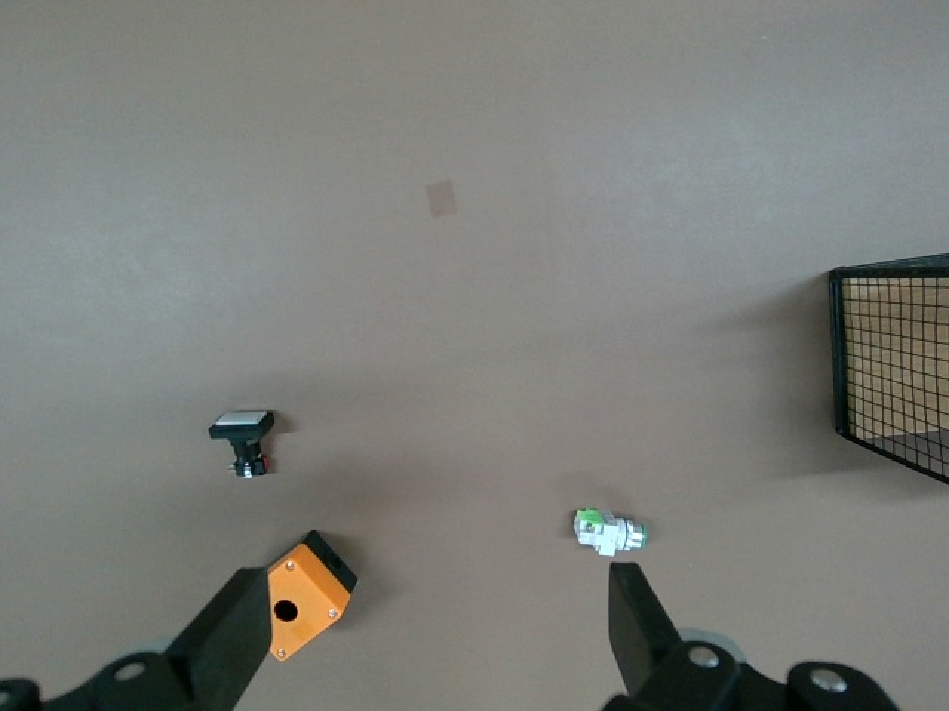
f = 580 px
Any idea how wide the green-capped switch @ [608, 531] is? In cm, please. 3.7 centimetres.
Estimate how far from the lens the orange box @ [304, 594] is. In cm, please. 51.2 centimetres.
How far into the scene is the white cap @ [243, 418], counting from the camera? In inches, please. 21.3 inches.
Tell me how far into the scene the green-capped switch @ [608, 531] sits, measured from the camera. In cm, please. 52.9 centimetres.
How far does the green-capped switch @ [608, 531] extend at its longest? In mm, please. 68 millimetres.
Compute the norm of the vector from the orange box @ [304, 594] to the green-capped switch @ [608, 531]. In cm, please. 28.1 centimetres.
